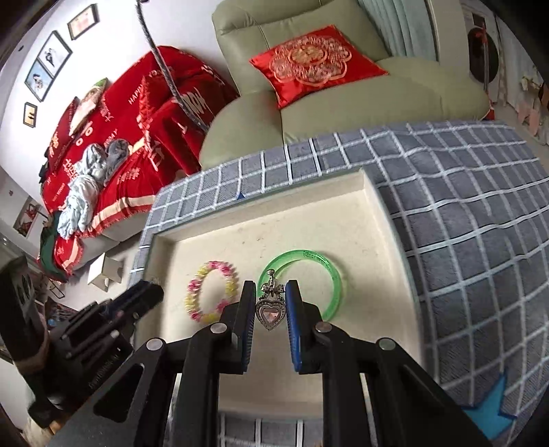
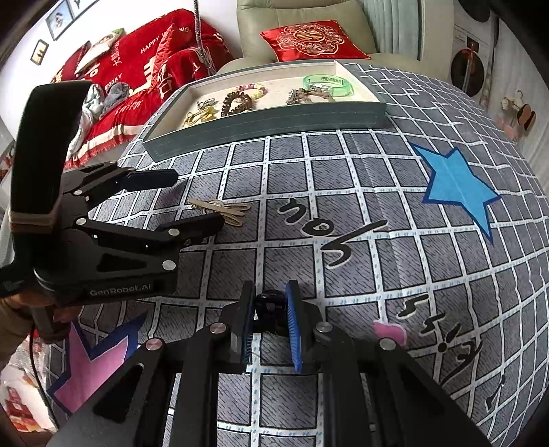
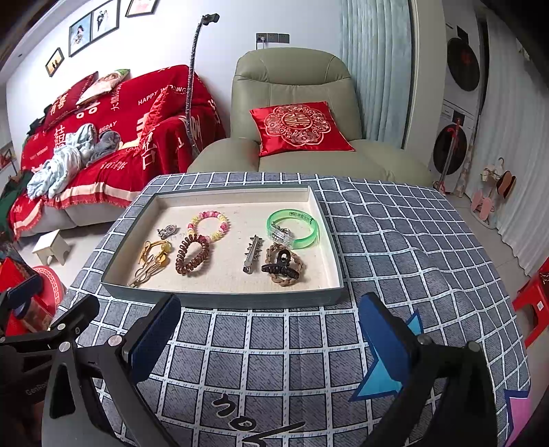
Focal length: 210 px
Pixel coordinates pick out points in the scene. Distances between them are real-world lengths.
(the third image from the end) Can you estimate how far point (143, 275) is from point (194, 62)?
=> 135.1 centimetres
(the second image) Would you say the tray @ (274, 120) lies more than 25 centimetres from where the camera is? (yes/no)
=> no
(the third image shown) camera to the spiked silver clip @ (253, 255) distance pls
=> 26.7 centimetres
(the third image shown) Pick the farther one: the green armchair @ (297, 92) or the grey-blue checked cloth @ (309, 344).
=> the green armchair
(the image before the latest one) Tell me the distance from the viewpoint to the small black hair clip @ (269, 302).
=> 11.3 centimetres
